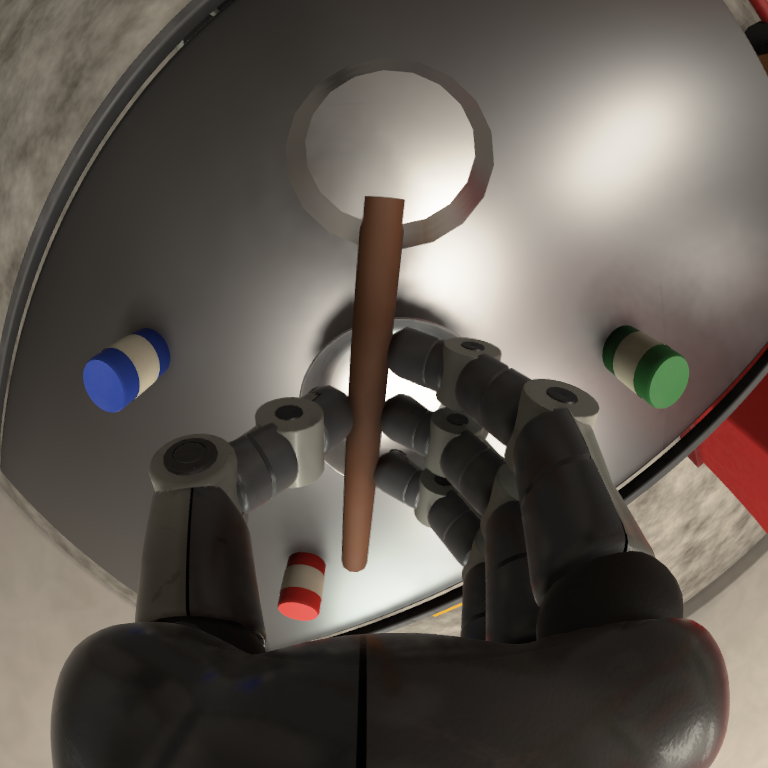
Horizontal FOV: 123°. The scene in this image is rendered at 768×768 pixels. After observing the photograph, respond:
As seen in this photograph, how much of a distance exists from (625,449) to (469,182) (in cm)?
45.8

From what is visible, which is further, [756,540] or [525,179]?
[756,540]

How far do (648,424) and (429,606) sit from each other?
0.457 metres

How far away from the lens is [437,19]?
207 mm

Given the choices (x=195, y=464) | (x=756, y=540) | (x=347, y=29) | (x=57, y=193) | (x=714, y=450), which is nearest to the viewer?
(x=195, y=464)

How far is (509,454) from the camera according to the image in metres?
0.098

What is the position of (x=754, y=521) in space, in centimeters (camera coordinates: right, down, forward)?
(363.5, 134.9, 196.2)

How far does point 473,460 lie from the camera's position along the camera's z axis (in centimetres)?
11.8

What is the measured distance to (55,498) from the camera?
476 millimetres

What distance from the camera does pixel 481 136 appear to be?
10.6 centimetres

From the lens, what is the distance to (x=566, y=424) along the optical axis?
75 millimetres

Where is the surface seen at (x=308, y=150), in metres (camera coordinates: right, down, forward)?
(-0.026, -0.082, 0.105)

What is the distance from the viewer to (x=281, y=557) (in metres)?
0.496

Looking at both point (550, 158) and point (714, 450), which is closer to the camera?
point (550, 158)

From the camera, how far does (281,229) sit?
30.1cm

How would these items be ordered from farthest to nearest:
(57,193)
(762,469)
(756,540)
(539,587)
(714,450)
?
(756,540) → (714,450) → (762,469) → (57,193) → (539,587)

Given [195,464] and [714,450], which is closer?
[195,464]

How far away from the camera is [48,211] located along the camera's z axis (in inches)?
9.70

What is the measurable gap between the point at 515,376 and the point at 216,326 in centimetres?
32.4

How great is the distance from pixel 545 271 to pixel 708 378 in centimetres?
32.8

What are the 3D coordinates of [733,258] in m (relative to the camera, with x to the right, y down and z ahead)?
(0.462, -0.166, 0.291)

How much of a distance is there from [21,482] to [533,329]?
0.982m

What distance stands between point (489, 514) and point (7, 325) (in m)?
0.612
